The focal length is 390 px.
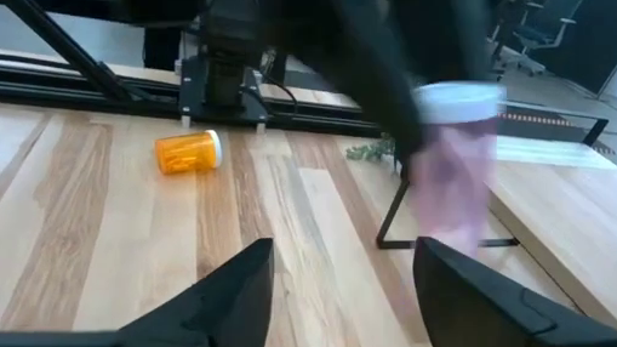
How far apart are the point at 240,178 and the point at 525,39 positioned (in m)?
5.568

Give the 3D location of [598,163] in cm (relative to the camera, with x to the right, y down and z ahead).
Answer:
(28.4, -1.0, 38.4)

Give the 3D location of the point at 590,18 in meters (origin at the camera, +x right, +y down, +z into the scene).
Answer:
(3.315, -1.814, 4.648)

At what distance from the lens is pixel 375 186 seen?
538 mm

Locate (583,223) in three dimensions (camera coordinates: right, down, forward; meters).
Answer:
(0.194, 0.035, 0.274)

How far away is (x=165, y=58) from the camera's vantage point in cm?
90.1

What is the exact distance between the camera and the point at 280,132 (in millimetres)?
606

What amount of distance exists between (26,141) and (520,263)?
1.953 ft

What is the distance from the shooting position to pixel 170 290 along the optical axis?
32.5 centimetres

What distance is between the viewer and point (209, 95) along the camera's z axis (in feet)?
1.876

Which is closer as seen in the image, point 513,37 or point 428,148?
point 428,148

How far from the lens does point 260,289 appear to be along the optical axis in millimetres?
87

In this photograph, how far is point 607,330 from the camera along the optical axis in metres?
0.059

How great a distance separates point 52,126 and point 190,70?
23.7 centimetres

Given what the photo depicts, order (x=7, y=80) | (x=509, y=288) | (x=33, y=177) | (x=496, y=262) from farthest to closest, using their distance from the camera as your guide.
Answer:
(x=7, y=80)
(x=496, y=262)
(x=33, y=177)
(x=509, y=288)

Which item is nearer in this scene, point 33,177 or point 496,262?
point 33,177

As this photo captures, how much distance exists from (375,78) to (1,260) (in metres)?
0.342

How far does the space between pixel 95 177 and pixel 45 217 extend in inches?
2.87

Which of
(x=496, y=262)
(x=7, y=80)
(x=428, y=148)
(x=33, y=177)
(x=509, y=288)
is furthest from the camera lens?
(x=7, y=80)

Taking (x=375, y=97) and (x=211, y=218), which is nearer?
(x=375, y=97)

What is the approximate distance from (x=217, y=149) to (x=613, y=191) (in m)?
0.393

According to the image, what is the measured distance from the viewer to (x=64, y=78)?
0.550 meters

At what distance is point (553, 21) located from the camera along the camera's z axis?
481.6 cm
